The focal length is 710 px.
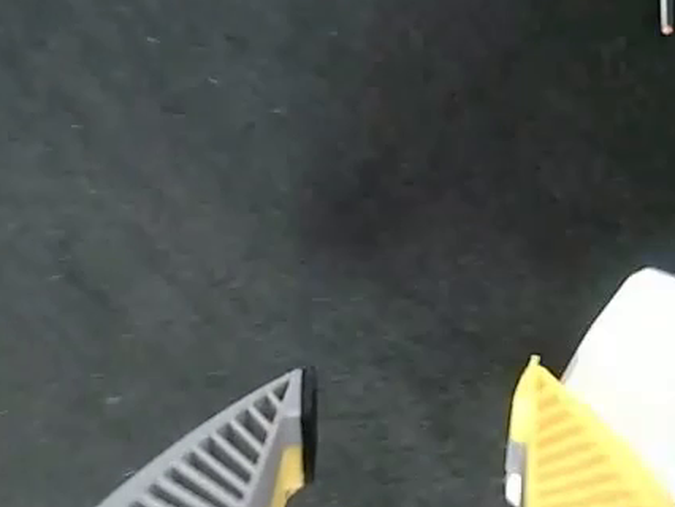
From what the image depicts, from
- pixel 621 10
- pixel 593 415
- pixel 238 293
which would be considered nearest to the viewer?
pixel 593 415

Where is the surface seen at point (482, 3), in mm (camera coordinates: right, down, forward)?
(32, -56, 162)

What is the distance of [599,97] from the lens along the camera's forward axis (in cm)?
15.6

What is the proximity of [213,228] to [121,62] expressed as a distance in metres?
0.049

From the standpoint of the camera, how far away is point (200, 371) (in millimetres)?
186

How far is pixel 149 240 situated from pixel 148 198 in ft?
0.035

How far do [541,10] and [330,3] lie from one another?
49 millimetres

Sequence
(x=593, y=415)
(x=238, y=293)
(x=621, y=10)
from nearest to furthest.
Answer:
(x=593, y=415) → (x=621, y=10) → (x=238, y=293)

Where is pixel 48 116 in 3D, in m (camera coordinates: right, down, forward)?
(-0.077, -0.036, 0.196)

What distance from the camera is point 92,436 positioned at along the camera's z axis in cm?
19.5

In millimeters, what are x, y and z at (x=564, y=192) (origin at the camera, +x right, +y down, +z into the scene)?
(51, -14, 159)

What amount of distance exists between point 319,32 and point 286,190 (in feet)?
0.126

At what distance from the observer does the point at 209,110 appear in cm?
18.3

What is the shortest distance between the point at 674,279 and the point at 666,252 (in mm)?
23

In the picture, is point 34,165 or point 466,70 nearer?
point 466,70

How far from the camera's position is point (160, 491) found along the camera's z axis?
3.86 inches

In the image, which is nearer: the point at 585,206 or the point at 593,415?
the point at 593,415

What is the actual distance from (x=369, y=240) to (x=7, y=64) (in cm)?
11.1

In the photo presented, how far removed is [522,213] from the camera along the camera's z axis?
0.162 m

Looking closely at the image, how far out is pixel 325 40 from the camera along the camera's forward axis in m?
0.173

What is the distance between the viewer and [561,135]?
15.8cm

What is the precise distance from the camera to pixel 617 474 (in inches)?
3.87
